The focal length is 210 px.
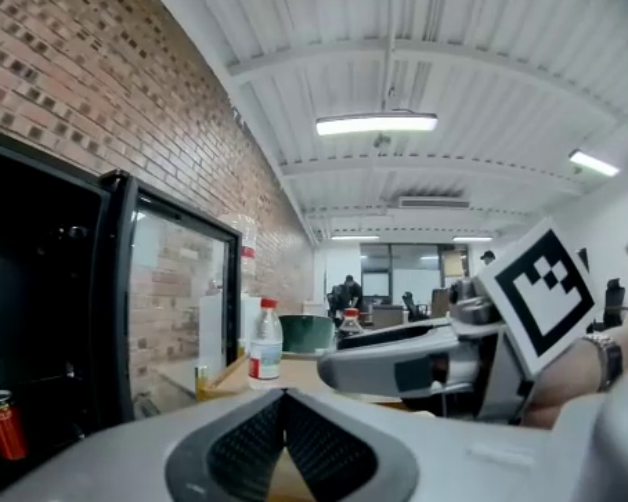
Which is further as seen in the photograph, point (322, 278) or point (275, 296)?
point (322, 278)

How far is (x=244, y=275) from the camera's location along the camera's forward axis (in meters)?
1.053

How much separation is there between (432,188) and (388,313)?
8.056ft

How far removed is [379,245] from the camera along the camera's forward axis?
15.054 feet

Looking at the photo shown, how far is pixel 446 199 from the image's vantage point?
11.732 ft

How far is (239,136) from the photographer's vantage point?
166.0cm

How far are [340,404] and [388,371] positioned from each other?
0.159ft

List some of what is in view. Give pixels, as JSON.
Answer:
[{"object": "red can", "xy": [3, 423]}]

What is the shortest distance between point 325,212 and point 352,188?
0.813 metres

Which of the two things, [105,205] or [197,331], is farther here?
[197,331]

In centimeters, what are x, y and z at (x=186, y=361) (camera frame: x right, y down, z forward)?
(-30.4, 26.2, 39.8)

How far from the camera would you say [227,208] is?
144.0 centimetres

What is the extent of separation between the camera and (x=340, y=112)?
2.233m

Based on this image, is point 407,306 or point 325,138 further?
point 407,306

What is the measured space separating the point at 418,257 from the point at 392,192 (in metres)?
1.522

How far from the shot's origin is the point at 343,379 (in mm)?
125

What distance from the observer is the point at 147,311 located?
1.037 ft

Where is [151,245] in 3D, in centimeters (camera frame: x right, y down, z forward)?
(-32.1, -2.2, 34.6)
